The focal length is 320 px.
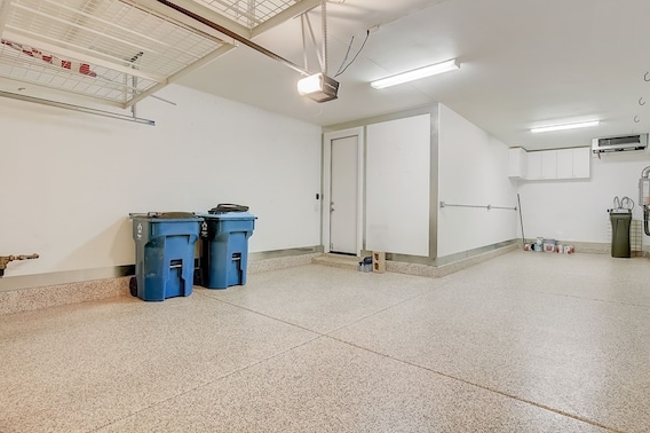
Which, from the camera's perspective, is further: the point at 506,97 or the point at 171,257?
the point at 506,97

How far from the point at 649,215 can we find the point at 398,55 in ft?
22.7

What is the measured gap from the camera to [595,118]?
17.4 ft

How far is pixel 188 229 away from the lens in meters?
3.46

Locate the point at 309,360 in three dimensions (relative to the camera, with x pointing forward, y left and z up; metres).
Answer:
(1.95, 0.09, -0.88)

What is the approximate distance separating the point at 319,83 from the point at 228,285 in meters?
2.65

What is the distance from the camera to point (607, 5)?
7.51ft

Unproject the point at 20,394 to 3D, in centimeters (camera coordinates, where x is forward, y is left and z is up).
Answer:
(159, 147, -86)

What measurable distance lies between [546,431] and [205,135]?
4402 millimetres

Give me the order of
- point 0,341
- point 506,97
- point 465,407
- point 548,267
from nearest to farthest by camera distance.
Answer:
point 465,407 → point 0,341 → point 506,97 → point 548,267

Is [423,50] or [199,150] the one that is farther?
[199,150]

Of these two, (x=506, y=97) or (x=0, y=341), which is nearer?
(x=0, y=341)

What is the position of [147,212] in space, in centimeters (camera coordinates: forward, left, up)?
(375, 208, 5)

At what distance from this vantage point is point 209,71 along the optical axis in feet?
11.9

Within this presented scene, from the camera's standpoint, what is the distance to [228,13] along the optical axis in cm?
237

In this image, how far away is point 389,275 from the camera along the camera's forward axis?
4729mm

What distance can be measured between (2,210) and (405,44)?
392 cm

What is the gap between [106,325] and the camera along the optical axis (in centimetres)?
255

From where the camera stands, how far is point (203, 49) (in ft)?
8.86

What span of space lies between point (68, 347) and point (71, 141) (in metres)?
2.12

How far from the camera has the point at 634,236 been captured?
7.00 m

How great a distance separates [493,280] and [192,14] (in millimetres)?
4579

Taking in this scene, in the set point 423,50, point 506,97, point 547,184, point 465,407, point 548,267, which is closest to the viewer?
point 465,407
